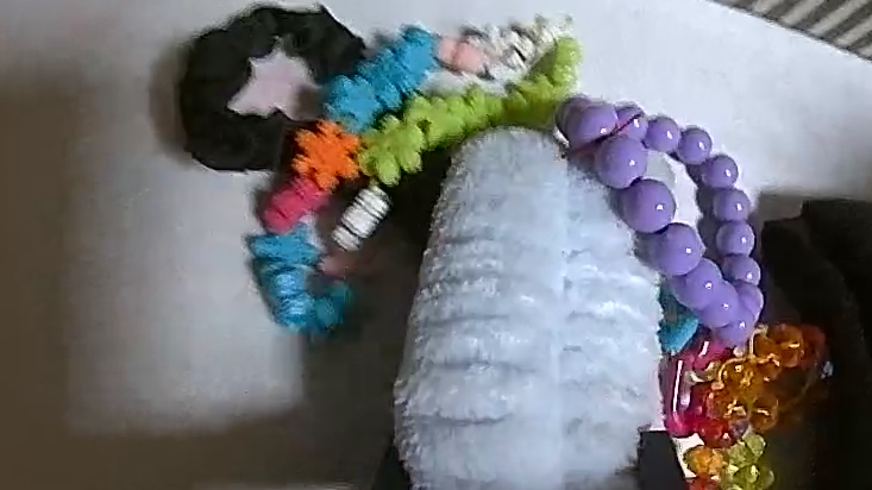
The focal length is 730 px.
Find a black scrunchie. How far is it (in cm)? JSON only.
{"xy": [226, 140], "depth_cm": 12.8}
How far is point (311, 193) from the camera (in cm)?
13.6
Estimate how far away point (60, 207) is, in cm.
12.9
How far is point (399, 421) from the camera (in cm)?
10.6
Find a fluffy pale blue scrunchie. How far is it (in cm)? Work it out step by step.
Location: (531, 360)
Edges: (409, 322), (656, 369)
Size in the image = √((656 − 409)² + (369 − 322)²) = 251 px
Real size ≈ 4.0 cm
Depth = focal length × real size / size in the image = 730 × 4.0 / 251 = 11.6 cm
